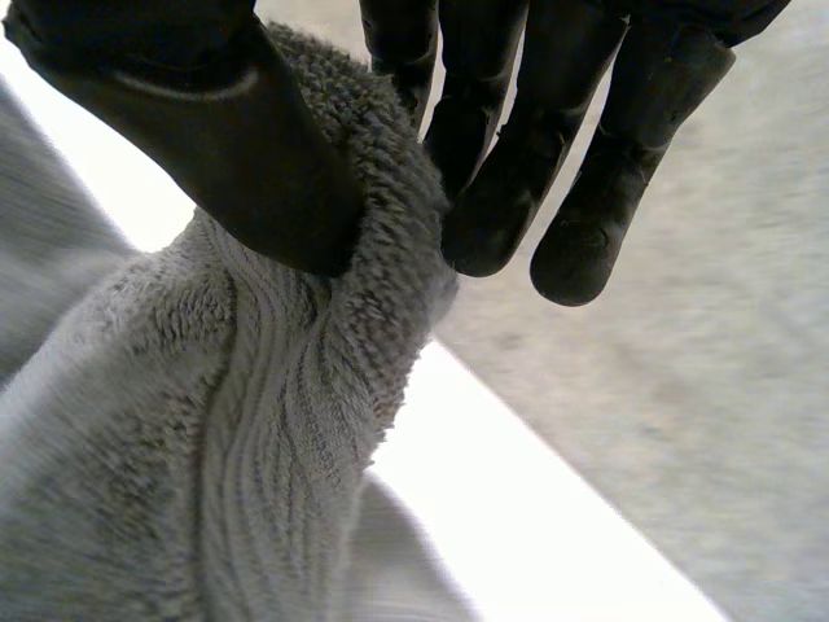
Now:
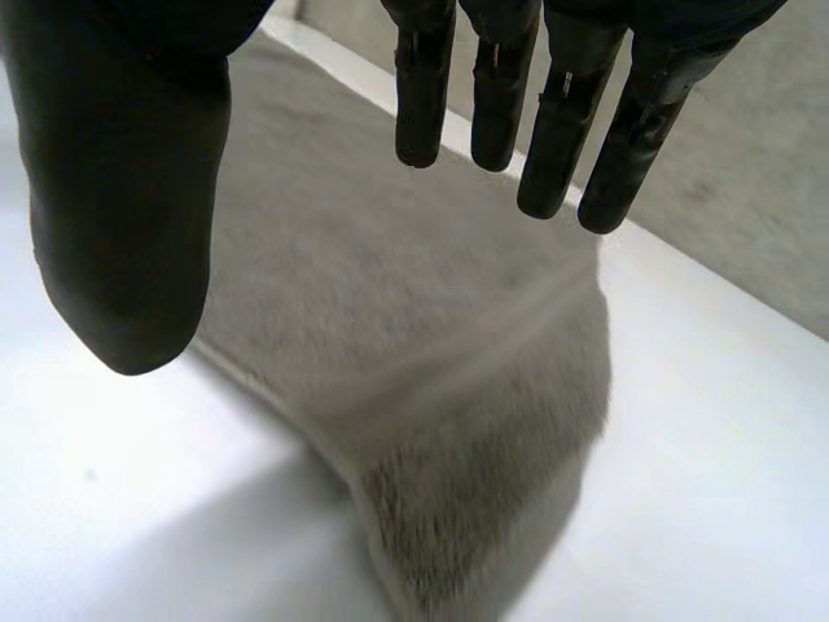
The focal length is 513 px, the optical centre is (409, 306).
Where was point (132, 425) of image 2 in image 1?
out of view
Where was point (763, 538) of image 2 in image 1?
out of view
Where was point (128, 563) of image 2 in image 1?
out of view
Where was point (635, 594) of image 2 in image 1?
out of view
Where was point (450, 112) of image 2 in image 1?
hidden
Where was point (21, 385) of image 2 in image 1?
out of view
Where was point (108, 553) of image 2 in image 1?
out of view
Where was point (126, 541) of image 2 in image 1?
out of view
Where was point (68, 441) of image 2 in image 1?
out of view
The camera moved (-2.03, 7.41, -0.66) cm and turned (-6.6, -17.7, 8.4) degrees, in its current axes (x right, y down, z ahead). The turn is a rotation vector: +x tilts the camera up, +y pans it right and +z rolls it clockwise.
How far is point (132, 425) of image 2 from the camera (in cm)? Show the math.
In image 1: out of view, so can't triangulate
Estimated depth ≈ 25.7 cm
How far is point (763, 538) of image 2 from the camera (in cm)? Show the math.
In image 1: out of view, so can't triangulate
Estimated depth ≈ 32.3 cm
